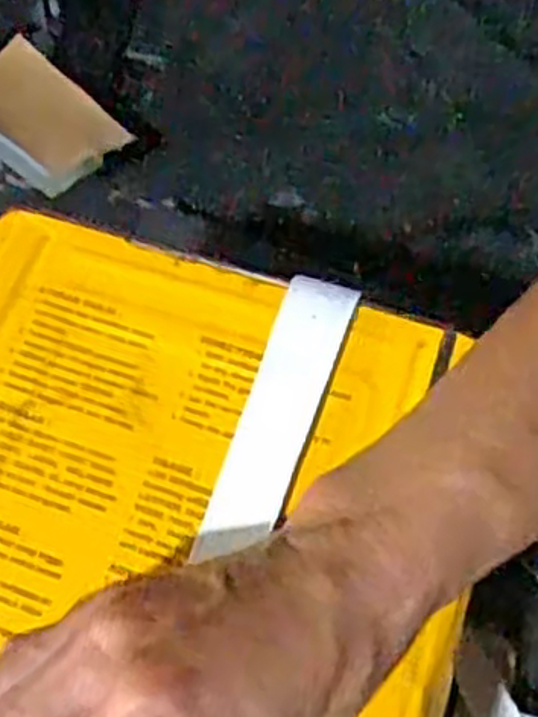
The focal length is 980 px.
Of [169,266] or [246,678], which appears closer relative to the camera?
[246,678]

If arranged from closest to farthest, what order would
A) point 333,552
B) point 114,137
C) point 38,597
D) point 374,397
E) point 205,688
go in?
point 205,688
point 333,552
point 38,597
point 374,397
point 114,137

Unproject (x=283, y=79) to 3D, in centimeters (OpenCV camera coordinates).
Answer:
(1.4, -26.3, 91.2)

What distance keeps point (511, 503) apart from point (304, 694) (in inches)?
3.65

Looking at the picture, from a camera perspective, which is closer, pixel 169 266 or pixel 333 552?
pixel 333 552

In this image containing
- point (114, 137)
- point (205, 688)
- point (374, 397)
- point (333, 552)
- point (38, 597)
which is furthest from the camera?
point (114, 137)

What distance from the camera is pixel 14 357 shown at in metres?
0.399

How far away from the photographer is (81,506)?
1.223 ft

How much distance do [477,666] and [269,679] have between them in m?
0.302

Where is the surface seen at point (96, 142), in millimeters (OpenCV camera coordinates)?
(-138, -174, 769)

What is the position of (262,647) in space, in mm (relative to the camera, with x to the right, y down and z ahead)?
(-2, 81, 281)

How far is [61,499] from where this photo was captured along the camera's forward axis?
1.228ft

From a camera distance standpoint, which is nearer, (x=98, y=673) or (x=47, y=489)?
(x=98, y=673)

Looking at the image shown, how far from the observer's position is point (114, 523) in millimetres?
370

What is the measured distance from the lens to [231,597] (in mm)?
292

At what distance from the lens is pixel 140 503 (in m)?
0.374

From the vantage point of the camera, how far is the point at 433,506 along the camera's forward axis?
0.318m

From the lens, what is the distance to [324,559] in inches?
12.14

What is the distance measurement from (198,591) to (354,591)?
0.158 feet

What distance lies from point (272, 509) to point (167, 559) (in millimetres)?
43

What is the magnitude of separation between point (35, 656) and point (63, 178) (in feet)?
1.827

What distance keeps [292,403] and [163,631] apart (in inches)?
5.13

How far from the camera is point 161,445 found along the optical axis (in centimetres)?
38.5
